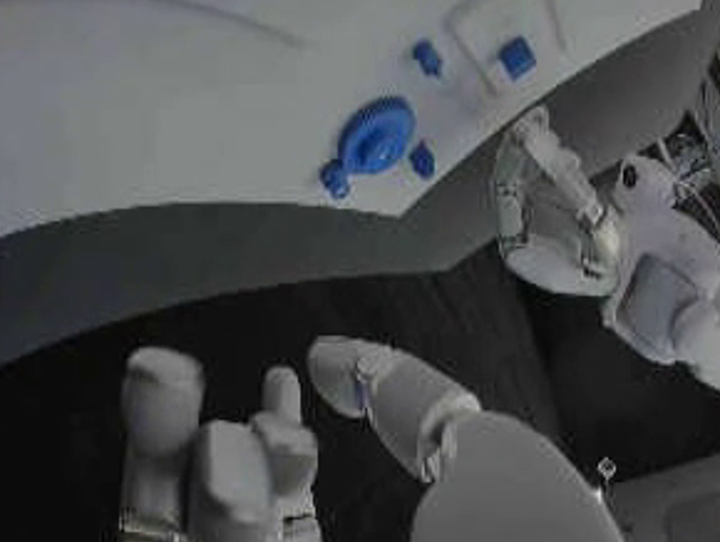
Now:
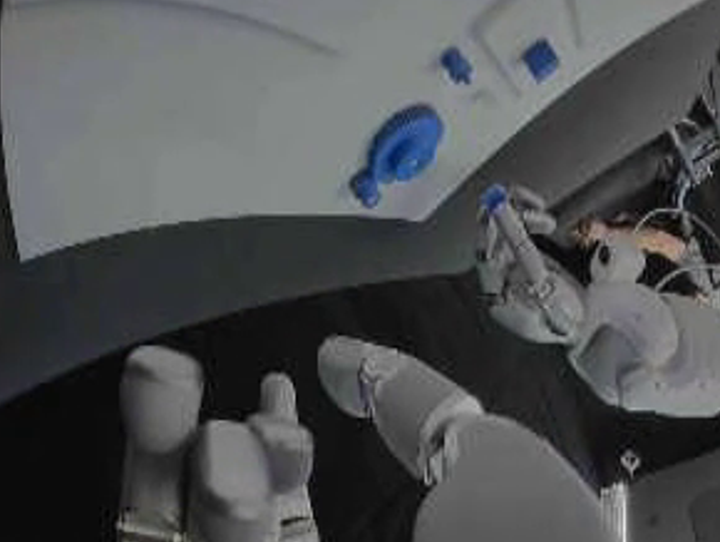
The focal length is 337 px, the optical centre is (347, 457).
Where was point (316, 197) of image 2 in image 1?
[288, 185]
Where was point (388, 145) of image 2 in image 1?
[358, 136]
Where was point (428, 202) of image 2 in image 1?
[403, 197]
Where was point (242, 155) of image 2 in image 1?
[209, 141]
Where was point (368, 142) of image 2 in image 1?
[338, 132]
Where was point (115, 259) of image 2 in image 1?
[84, 239]
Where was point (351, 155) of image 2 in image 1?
[321, 144]
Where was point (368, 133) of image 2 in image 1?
[338, 122]
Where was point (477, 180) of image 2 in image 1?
[452, 179]
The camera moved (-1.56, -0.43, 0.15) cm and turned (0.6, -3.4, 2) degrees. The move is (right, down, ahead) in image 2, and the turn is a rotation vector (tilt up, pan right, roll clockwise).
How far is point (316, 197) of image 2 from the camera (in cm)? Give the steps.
In image 1: (288, 185)
Lens distortion: too large to triangulate
Depth by eye ≈ 23.1 cm
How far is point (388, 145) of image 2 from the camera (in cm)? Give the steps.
In image 1: (358, 136)
Lens distortion: too large to triangulate
Depth by eye ≈ 19.1 cm
